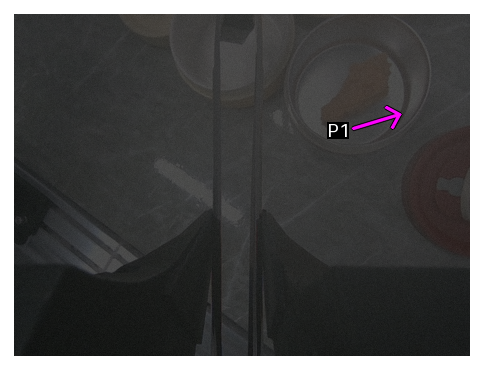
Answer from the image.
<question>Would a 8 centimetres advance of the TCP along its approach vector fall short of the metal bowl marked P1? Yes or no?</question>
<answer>yes</answer>
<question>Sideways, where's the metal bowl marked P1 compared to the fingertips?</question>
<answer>14.2 centimetres right</answer>
